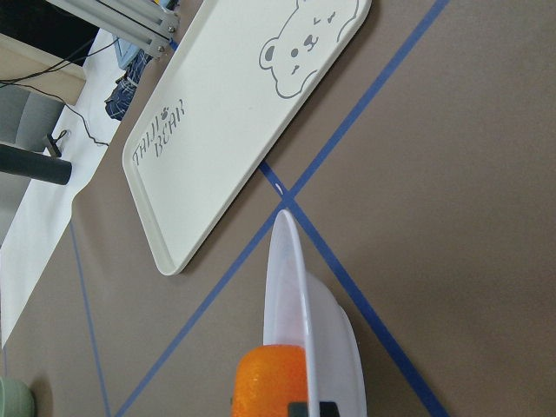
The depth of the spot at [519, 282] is 23 centimetres.
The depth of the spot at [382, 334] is 28 centimetres.
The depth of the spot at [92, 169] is 102 centimetres.
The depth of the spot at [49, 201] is 122 centimetres.
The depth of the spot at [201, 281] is 44 centimetres.
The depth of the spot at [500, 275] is 24 centimetres.
